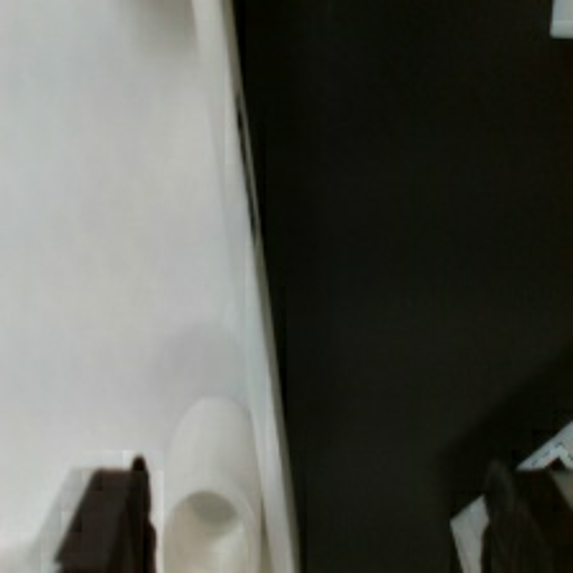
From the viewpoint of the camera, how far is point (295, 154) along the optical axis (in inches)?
5.09

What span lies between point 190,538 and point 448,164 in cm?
11.4

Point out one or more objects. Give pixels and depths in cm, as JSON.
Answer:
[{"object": "leg", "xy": [553, 456], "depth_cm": 14.9}, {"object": "round socket", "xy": [205, 505], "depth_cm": 14.4}]

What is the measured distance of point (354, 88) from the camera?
127mm

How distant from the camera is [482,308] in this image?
0.143 meters

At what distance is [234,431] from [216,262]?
0.033 metres

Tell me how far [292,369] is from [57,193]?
3.25 inches

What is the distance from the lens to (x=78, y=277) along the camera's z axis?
0.132m

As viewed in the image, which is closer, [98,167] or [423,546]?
[98,167]

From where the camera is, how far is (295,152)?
12.9 cm

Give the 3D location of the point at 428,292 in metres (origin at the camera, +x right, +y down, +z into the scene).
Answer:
(0.048, 0.002, 0.141)

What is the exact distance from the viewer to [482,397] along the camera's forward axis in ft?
0.492

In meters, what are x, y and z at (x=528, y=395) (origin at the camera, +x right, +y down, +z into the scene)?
(0.088, 0.024, 0.151)

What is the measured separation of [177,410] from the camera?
143 mm

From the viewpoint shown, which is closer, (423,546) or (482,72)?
(482,72)

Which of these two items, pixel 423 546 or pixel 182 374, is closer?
pixel 182 374

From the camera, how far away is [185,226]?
0.131 meters

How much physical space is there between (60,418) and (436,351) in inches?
5.23
